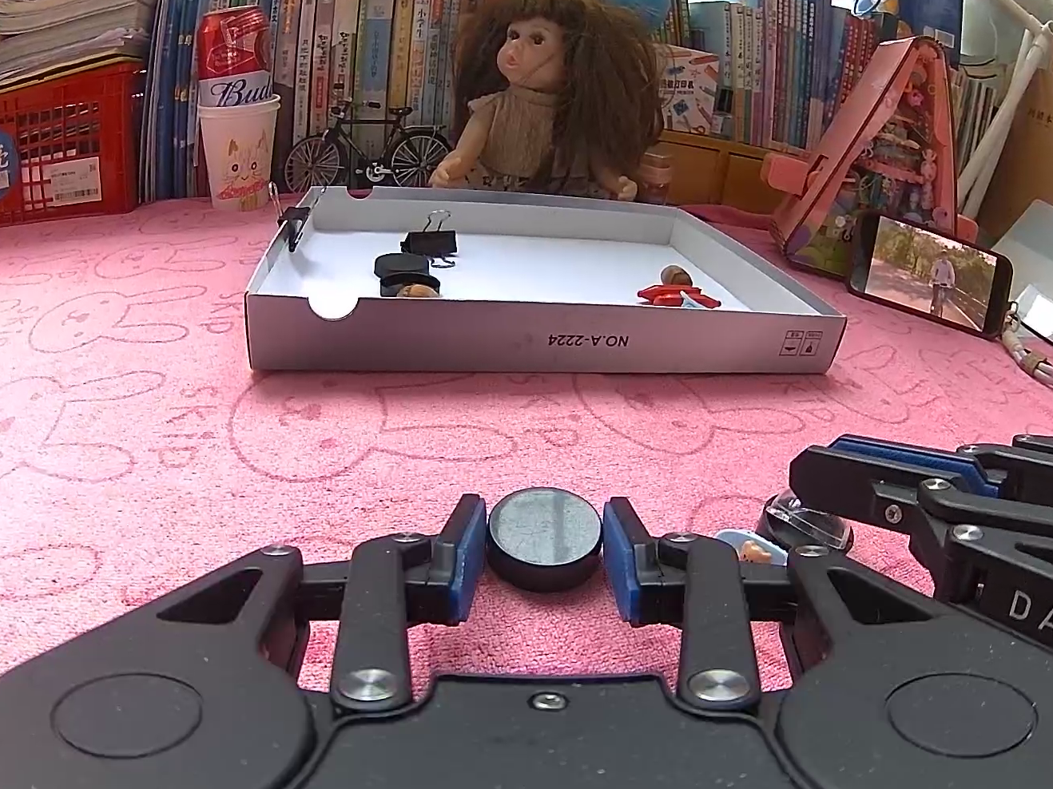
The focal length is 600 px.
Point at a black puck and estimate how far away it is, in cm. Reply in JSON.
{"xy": [545, 533], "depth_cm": 15.8}
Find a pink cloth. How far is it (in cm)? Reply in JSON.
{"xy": [101, 450], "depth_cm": 17.2}
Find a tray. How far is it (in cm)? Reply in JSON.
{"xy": [558, 281], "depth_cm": 37.6}
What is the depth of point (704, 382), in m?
0.285
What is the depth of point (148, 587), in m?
0.129
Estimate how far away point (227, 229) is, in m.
0.411
